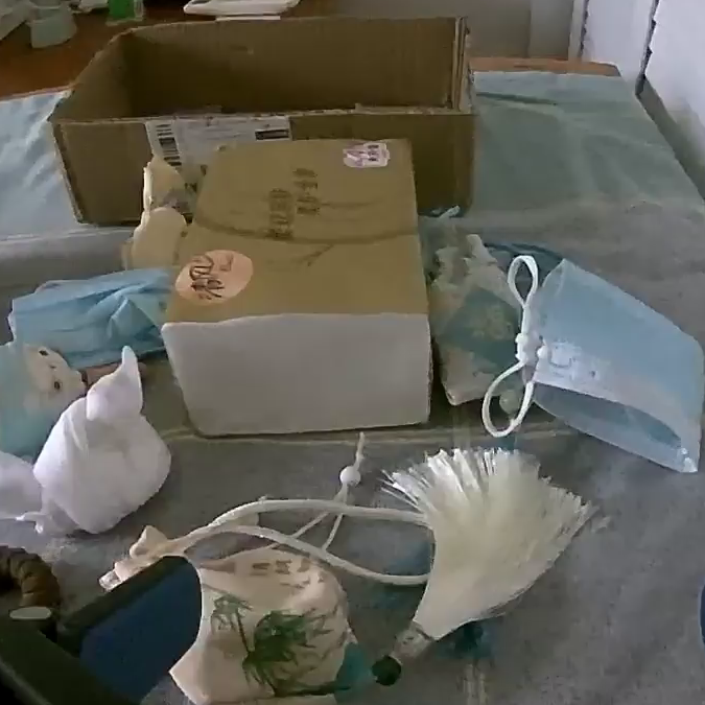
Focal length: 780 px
Which of the two, the closed carton or the open cardboard box, is further from the camera? the open cardboard box
How long would a straight line from the printed pouch at (x=273, y=640) to the white tassel at (x=492, y=520) be, in cm? approx. 9.2 centimeters
Between the closed carton at (x=304, y=290) and the open cardboard box at (x=273, y=123), what's the distance, in cm? approx. 13.5 centimeters
Width of the closed carton please. Measure in cm. approx. 9.1 centimeters
I'd like the distance from the camera to the face mask. Measure in cm. approx. 26.8 centimeters
Which has more distance from the camera: the printed pouch or the white tassel? the white tassel
